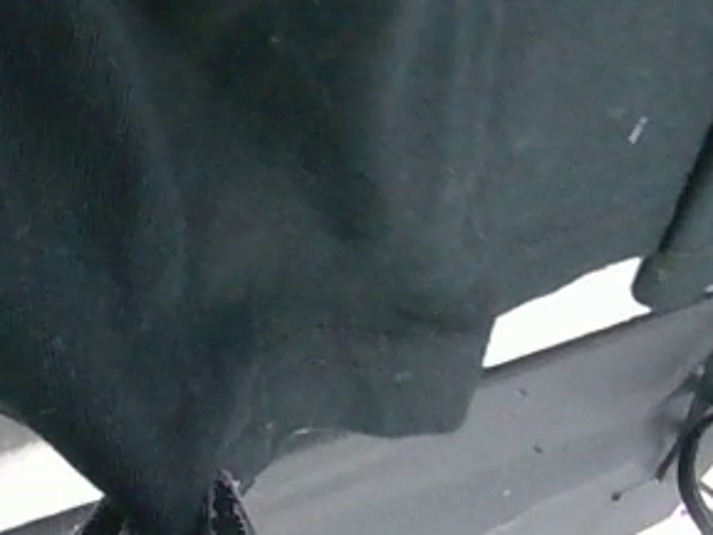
Range to the point at (704, 288)?
A. 13 cm
B. 26 cm
C. 51 cm
D. 100 cm
B
what is distance of the point at (553, 229) to the camera
A. 21 cm
B. 42 cm
A
How far does the point at (553, 229) sit from the point at (704, 288)?
A. 5 cm
B. 17 cm
C. 11 cm
D. 7 cm
D
Checking: how far is the point at (414, 385) from my camera right now?
A. 6 cm
B. 10 cm
C. 18 cm
C
What's the distance to the point at (513, 80) from the camera position?
A. 26 cm
B. 11 cm
C. 17 cm
C
